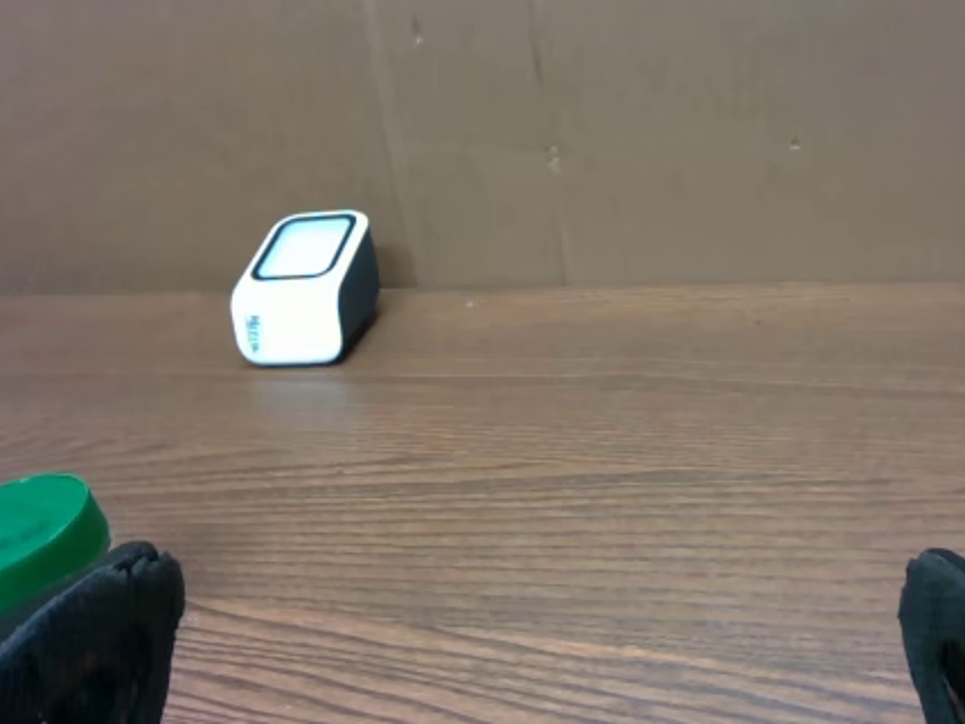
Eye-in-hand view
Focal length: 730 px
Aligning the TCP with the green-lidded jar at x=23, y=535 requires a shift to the left.
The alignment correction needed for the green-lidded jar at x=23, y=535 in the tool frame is 208 mm to the left and 125 mm down.
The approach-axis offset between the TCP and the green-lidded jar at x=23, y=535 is 148 mm.
